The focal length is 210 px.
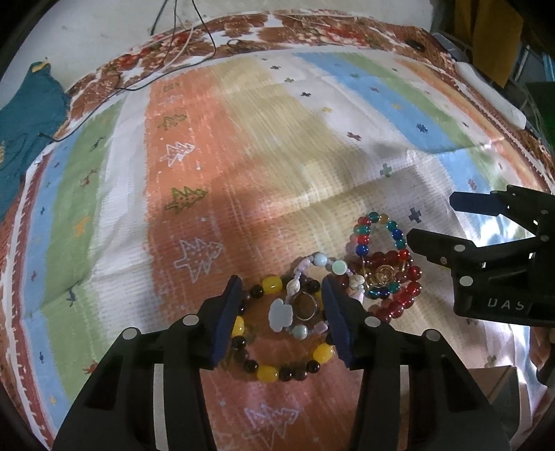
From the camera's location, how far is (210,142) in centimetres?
21.3

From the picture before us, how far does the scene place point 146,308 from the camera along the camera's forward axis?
0.13m

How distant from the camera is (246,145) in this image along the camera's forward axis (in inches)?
8.23

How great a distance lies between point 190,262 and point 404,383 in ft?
0.63

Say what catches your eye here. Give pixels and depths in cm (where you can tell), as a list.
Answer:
- striped blanket (214, 180): 18.8 cm
- multicolour bracelet (373, 219)
- yellow-and-dark bead bracelet (267, 373)
- metal ring (305, 307)
- pale cloud-shaped charm (280, 312): 13.5 cm
- red bead bracelet (398, 305)

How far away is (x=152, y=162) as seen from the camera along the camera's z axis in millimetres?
200

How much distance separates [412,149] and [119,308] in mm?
335

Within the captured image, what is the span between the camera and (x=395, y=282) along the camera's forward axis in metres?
0.15

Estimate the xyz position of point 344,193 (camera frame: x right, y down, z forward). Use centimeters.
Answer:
(5.6, -3.2, 18.1)

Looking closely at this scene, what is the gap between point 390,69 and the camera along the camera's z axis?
370 mm

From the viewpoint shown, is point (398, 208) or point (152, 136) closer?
point (398, 208)

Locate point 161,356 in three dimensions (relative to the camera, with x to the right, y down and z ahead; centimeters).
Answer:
(-4.5, 4.9, 6.1)

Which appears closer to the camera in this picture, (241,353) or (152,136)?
(241,353)

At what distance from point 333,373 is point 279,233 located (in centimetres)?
11.2

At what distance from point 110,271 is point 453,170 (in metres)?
0.39

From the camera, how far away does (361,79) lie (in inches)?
12.15

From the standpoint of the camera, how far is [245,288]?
146mm

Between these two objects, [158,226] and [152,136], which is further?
[152,136]
